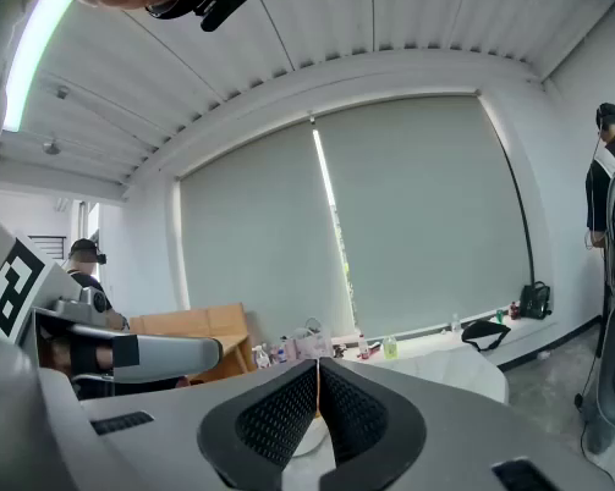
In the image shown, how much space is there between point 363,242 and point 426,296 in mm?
636

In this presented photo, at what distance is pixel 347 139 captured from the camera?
4.714 feet

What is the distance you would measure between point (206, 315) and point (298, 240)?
1.024m

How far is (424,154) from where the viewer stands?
127.5cm

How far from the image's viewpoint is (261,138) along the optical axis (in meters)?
1.632

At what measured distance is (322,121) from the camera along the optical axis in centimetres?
150.5

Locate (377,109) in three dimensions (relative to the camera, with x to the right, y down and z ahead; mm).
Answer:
(586, -1223, 1397)

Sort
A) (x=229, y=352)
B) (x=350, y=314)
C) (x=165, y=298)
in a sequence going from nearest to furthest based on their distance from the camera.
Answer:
(x=229, y=352)
(x=350, y=314)
(x=165, y=298)

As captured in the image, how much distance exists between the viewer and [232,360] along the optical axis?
3.880ft

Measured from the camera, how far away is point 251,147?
5.408 feet

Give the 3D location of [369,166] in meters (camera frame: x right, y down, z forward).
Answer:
(0.483, -0.634, 1.376)

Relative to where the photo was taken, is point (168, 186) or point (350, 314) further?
point (168, 186)

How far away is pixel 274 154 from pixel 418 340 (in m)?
1.994

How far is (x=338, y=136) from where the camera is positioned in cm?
145.9

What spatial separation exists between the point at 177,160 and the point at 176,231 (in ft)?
2.364

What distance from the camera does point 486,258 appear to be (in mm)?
1093

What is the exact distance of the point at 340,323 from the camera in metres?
1.340

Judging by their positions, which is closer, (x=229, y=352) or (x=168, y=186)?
(x=229, y=352)

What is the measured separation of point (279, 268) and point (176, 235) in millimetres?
1177

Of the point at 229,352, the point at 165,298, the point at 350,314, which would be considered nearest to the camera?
the point at 229,352

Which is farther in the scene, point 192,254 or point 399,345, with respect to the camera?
point 192,254

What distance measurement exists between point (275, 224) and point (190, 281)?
109.2 centimetres

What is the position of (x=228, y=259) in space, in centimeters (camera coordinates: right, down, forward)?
(-71.9, 11.7, 161.1)
